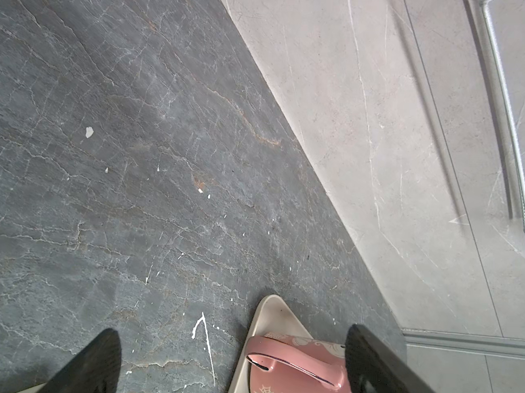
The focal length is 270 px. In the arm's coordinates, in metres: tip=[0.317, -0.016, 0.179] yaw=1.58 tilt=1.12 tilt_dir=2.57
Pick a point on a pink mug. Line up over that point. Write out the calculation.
Pink mug: pixel (298, 380)
Going straight down, the gripper lands at: (67, 327)
Gap right in the image ≈ 0.201 m
Gap up in the image ≈ -0.051 m
Image right, in the arm's axes = (cos(yaw), sin(yaw)) = (cos(1.58), sin(1.58)) = (-0.009, 1.000)
Image up, in the arm's axes = (-sin(yaw), cos(yaw)) = (-1.000, -0.009)
Move = gap right × image right + gap up × image up = 0.201 × (-0.009, 1.000) + (-0.051) × (-1.000, -0.009) = (0.049, 0.201) m
Goal = tip + move = (0.317, -0.016) + (0.049, 0.201) = (0.366, 0.185) m
Length of the move = √(0.049² + 0.201²) = 0.207 m
Lined up before the move (within 0.02 m)? 0.207 ≥ 0.02, so no
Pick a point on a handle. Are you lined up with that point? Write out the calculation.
Handle: pixel (268, 351)
Going straight down, the gripper lands at: (67, 327)
Gap right in the image ≈ 0.173 m
Gap up in the image ≈ -0.026 m
Image right, in the arm's axes = (cos(yaw), sin(yaw)) = (cos(1.58), sin(1.58)) = (-0.009, 1.000)
Image up, in the arm's axes = (-sin(yaw), cos(yaw)) = (-1.000, -0.009)
Move = gap right × image right + gap up × image up = 0.173 × (-0.009, 1.000) + (-0.026) × (-1.000, -0.009) = (0.024, 0.173) m
Goal = tip + move = (0.317, -0.016) + (0.024, 0.173) = (0.341, 0.157) m
Length of the move = √(0.024² + 0.173²) = 0.175 m
Lined up (within 0.02 m)? 0.175 ≥ 0.02, so no
